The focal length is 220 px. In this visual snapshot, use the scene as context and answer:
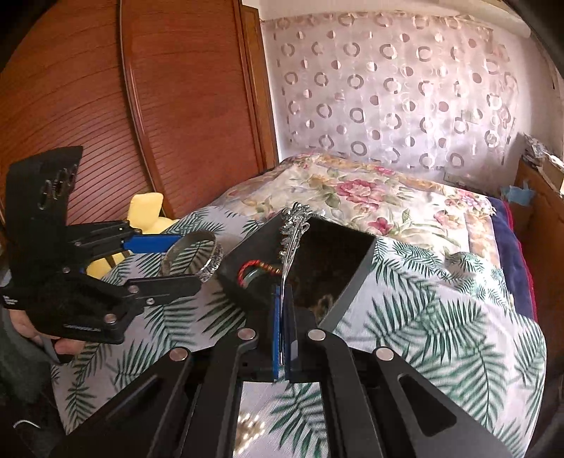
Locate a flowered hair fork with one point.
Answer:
(293, 226)

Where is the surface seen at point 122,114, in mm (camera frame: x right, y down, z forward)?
(-639, -497, 590)

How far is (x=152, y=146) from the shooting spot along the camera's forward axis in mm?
739

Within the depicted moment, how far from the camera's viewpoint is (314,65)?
1527 millimetres

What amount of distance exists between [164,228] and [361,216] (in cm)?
73.0

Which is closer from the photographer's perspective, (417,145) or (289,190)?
(289,190)

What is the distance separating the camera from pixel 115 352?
188mm

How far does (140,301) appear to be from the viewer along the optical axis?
109mm

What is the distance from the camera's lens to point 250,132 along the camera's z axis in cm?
121.2

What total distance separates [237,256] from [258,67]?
2.219m

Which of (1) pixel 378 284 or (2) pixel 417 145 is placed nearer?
(1) pixel 378 284

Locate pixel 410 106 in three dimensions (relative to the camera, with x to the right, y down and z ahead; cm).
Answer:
(107.2, -109.0, 132.2)

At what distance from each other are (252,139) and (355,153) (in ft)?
3.606

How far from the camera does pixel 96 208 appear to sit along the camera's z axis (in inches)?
24.67

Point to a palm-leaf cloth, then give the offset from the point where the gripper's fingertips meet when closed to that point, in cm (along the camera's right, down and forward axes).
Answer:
[441,317], offset (17.5, 5.2, 5.0)

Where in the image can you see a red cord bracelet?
(249,264)

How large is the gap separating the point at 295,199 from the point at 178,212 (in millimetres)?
562

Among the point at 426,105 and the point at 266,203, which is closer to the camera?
the point at 266,203

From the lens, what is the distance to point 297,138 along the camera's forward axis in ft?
6.947

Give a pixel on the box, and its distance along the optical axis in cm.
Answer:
(353, 282), 18.7 cm

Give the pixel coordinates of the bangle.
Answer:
[212, 262]

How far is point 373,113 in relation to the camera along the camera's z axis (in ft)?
5.091
